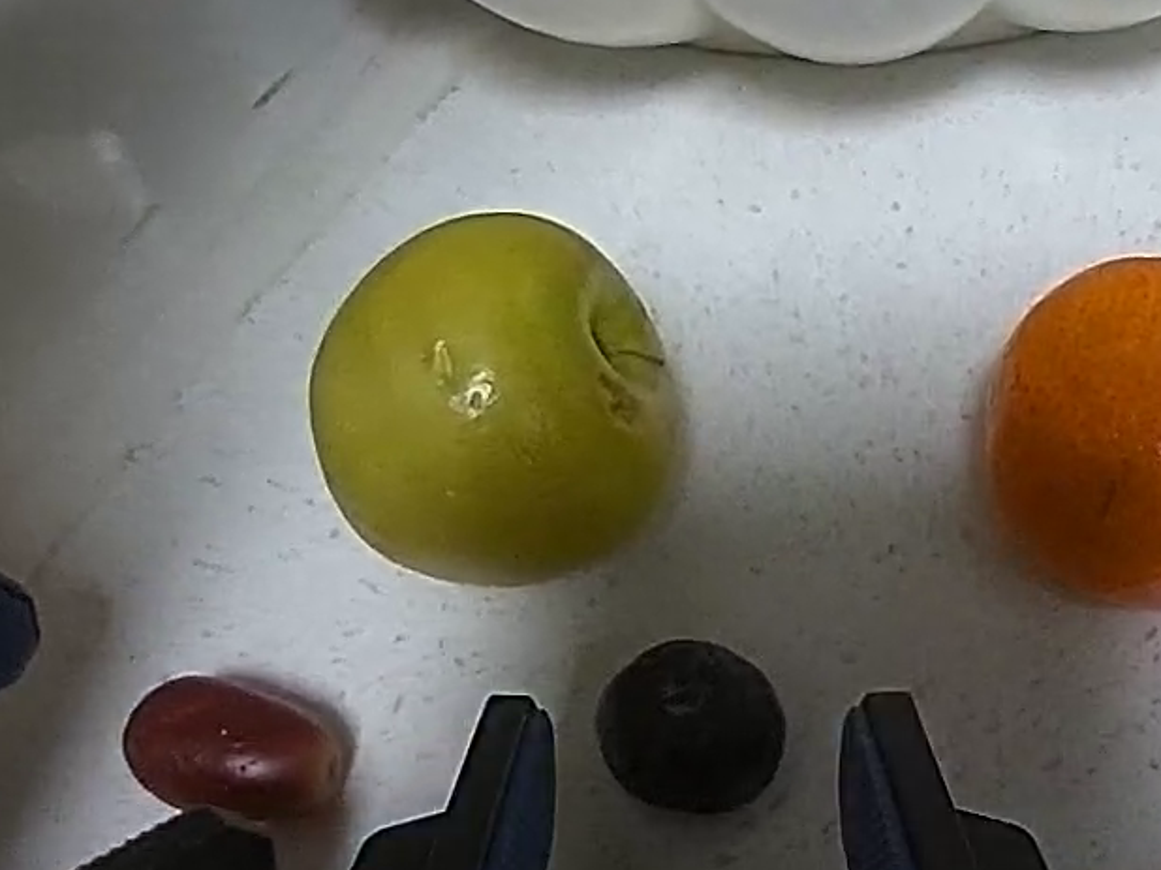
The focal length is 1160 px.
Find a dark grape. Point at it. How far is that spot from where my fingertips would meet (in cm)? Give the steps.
Where the fingertips would meet: pixel (703, 733), depth ≈ 12.9 cm
Dark grape: pixel (688, 728), depth ≈ 13.2 cm
Forward = object depth − fingertip depth = 13.2 − 12.9 = 0.3 cm
Right of the fingertips ≈ -0.2 cm
Down from the fingertips ≈ 0.0 cm
Straight-line distance = √(forward² + right² + down²) = √(0.3² + (-0.2)² + 0.0²) = 0.4 cm
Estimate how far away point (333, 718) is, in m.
0.154
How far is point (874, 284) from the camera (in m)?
0.184
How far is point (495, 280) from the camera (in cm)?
13.6
